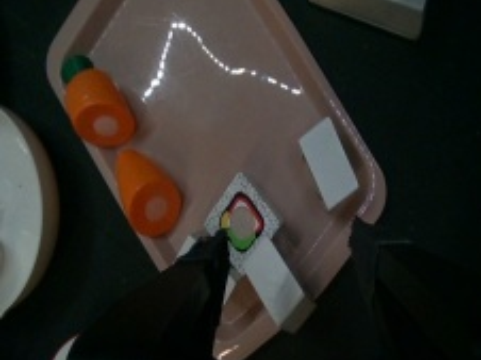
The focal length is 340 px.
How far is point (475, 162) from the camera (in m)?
0.223
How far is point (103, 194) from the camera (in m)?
0.248
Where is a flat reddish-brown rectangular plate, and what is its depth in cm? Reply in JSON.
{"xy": [230, 79], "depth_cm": 23.8}
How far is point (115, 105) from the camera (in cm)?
22.0
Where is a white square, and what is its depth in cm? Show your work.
Position in the image: (326, 156)
Edge pixels: (312, 170), (345, 156)
Size in pixels = sqrt((345 - 312)**2 + (170 - 156)**2) = 36 px
Real size ~ 2.0 cm
Depth = focal length * real size / size in pixels = 340 * 2.0 / 36 = 18.9 cm
